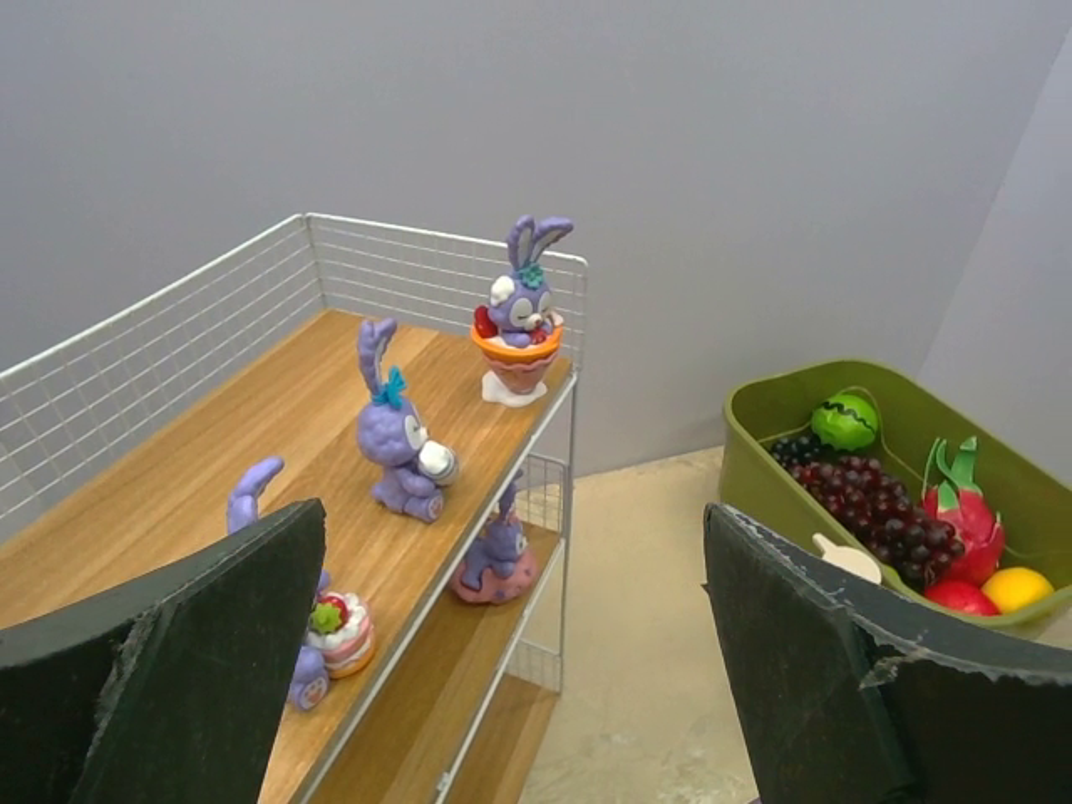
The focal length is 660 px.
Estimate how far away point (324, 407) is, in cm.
37.8
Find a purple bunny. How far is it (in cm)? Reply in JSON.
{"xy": [520, 302], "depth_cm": 33.8}
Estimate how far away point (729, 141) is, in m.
0.70
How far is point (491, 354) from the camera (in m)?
0.35
